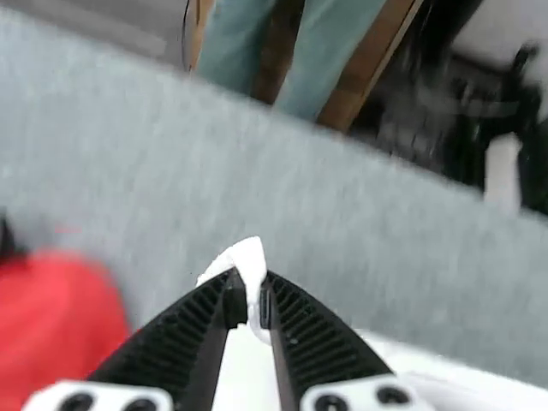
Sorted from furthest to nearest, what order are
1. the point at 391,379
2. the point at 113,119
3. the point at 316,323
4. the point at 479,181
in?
the point at 479,181 → the point at 113,119 → the point at 316,323 → the point at 391,379

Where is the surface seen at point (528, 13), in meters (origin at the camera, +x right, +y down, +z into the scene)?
(0.817, -0.585, 1.197)

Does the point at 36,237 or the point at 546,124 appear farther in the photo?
the point at 546,124

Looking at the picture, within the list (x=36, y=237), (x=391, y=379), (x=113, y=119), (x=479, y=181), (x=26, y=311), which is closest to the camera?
(x=391, y=379)

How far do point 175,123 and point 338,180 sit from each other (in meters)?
0.125

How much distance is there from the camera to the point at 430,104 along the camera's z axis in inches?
47.97

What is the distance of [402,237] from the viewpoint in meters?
0.274

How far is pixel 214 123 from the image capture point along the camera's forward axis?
0.286 metres

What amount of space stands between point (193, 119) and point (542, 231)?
27.9 cm

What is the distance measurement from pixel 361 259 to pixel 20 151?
0.766 feet

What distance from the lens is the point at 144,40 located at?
1.171 meters

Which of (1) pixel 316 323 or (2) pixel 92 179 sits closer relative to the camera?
(1) pixel 316 323

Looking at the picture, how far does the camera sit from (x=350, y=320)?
0.800 feet

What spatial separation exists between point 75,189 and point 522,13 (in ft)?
4.747

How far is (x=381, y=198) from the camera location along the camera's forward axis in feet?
0.935

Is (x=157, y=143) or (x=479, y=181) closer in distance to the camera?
(x=157, y=143)

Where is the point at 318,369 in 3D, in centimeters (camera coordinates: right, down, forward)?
(1.1, 3.6, 8.4)

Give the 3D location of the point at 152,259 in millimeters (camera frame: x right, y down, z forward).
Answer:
(-68, 35, 238)

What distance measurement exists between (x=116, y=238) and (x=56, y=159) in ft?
0.220

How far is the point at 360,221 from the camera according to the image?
27.4 centimetres

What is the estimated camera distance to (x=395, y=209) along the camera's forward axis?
0.283m

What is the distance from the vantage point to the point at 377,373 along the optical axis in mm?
82

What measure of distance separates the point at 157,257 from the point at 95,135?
9.6 centimetres
